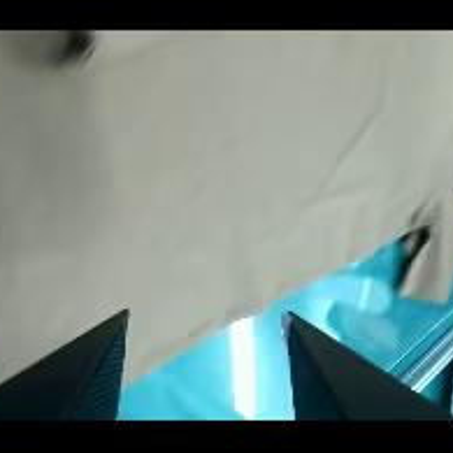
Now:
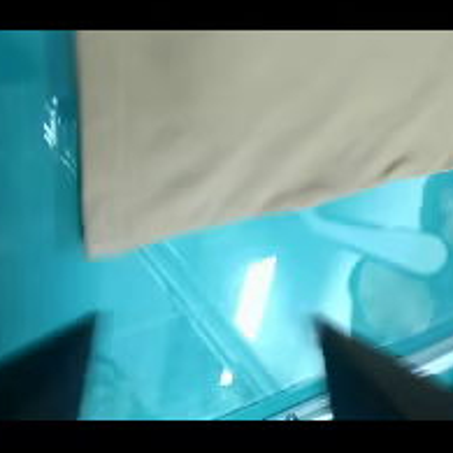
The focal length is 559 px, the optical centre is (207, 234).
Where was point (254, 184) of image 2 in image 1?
[233, 323]
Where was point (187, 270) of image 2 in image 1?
[198, 403]
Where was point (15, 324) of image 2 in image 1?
out of view
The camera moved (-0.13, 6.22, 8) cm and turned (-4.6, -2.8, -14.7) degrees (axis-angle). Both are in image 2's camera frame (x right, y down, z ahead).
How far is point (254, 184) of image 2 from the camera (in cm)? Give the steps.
In image 1: (233, 323)
Lens distortion: small
Without the rotation = (233, 323) rotated by (4.6, 2.8, 14.7) degrees = (242, 285)
Disparity in y = 285 - 184 = 101 px
Pixels from centre = 285 - 234 = 51 px
Depth = (focal length * move down - pixels from centre * move ahead) / disparity = (559 * 6.22 - 51 * 8) / 101 = (3476.98 - 408) / 101 = 3068.98 / 101 = 30.4 cm
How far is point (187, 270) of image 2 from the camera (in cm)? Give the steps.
In image 1: (198, 403)
Lens distortion: small
Without the rotation = (198, 403) rotated by (4.6, 2.8, 14.7) degrees = (189, 351)
Disparity in y = 351 - 270 = 81 px
Pixels from centre = 351 - 234 = 117 px
Depth = (focal length * move down - pixels from centre * move ahead) / disparity = (559 * 6.22 - 117 * 8) / 81 = (3476.98 - 936) / 81 = 2540.98 / 81 = 31.4 cm
